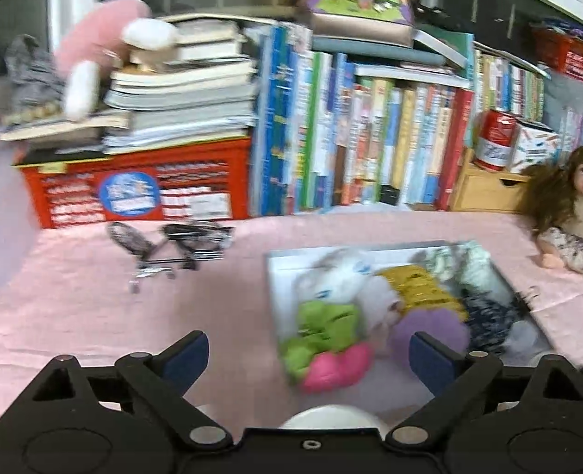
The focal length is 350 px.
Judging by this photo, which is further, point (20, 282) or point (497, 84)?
point (497, 84)

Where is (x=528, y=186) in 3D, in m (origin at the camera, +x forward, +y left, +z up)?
(0.561, -0.464, 0.105)

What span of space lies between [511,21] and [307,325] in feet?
2.926

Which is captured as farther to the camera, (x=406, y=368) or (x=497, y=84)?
(x=497, y=84)

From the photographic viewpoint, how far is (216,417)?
27.0 centimetres

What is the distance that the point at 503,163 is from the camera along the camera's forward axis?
528 millimetres

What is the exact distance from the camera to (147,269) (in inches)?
15.81

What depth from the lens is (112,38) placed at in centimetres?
35.7

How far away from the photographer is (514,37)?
2.063 ft

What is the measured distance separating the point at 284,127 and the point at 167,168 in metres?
0.178

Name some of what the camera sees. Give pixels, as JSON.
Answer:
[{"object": "tray", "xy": [275, 293]}]

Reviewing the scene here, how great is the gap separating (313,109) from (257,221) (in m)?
0.187

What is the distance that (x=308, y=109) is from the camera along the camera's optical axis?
18.94 inches

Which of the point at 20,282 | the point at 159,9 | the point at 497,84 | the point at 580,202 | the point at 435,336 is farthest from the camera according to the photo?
the point at 159,9

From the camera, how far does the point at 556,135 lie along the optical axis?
51.7 centimetres

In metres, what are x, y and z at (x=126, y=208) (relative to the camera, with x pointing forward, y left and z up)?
(0.495, 0.257, 0.045)

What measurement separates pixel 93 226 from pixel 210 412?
0.377 m

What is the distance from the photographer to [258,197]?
53.6cm
